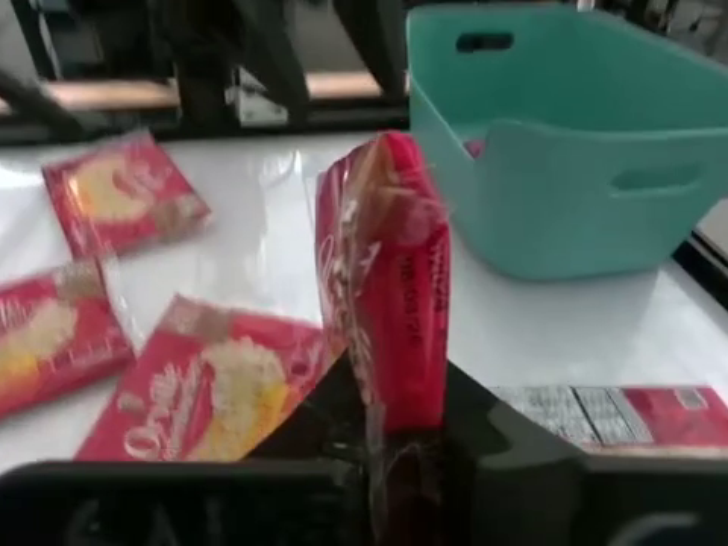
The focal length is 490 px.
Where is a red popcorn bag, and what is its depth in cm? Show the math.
Location: (126, 202)
Edges: (60, 220), (182, 175)
Apparent size = √((182 - 60)² + (220 - 175)²) = 130 px
Real size ≈ 10.2 cm
Depth = focal length × real size / apparent size = 490 × 10.2 / 130 = 38.4 cm
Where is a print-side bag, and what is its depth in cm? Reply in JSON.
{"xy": [379, 222], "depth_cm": 7.3}
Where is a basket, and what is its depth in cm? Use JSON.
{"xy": [564, 187], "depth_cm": 28.2}
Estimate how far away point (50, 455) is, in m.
0.24
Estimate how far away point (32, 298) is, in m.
0.31
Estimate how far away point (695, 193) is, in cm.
29.5
